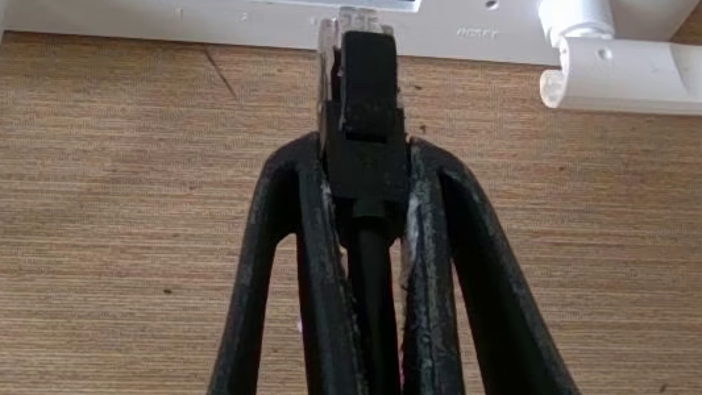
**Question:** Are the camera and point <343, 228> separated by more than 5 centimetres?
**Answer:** Yep

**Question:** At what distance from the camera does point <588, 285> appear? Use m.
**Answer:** Close to 0.163 metres.

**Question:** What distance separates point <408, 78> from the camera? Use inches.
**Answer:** Close to 7.2 inches.

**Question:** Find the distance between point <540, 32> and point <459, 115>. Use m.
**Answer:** roughly 0.024 metres

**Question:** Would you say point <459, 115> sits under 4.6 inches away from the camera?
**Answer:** Nope

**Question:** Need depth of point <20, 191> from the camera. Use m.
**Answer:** Roughly 0.155 metres from the viewpoint.

